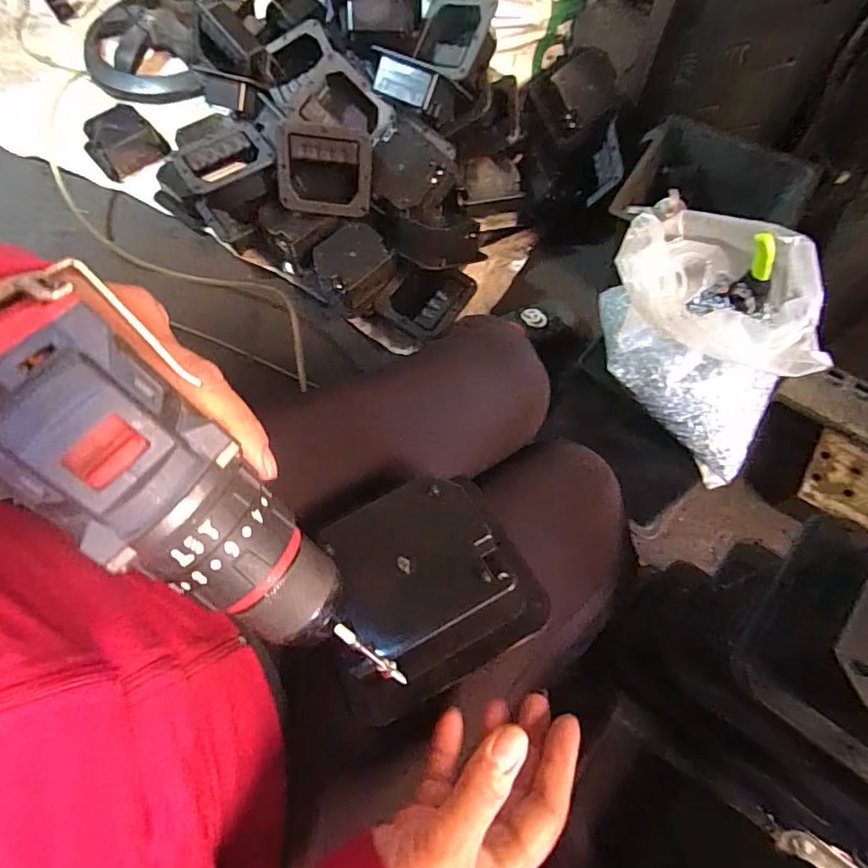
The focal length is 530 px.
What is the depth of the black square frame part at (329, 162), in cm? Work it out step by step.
Edges: (322, 125), (322, 216)
True span ~ 15.0 cm
Span in pixels = 216 - 125 = 91 px
Distance from the camera = focal length * true span / span in pixels = 530 * 15.0 / 91 = 87.4 cm
